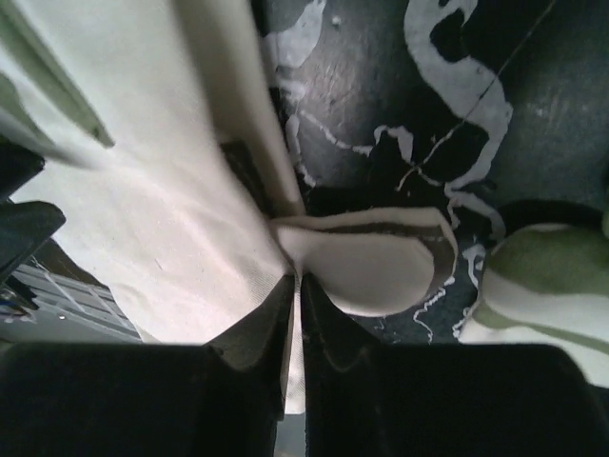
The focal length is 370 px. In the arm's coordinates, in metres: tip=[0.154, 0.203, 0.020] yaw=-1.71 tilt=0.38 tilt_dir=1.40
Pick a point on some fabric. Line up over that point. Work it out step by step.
Fabric: at (544, 285)
Going straight down, the gripper lands at: (308, 262)
Error right in the picture ≈ 0.071 m
Error up in the picture ≈ 0.044 m, ignoring height (the point only appears below the landing spot because of the viewpoint)
Picture right, in the arm's axes = (cos(yaw), sin(yaw)) = (cos(-1.71), sin(-1.71)) = (-0.139, -0.990)
Picture up, in the arm's axes = (-sin(yaw), cos(yaw)) = (0.990, -0.139)
Move = error right × picture right + error up × picture up = 0.071 × (-0.139, -0.990) + 0.044 × (0.990, -0.139) = (0.034, -0.076) m
Goal = tip + move = (0.154, 0.203) + (0.034, -0.076) = (0.188, 0.127) m
Distance to move = √(0.034² + (-0.076)²) = 0.083 m
Lined up before moving (within 0.02 m)? 0.083 ≥ 0.02, so no
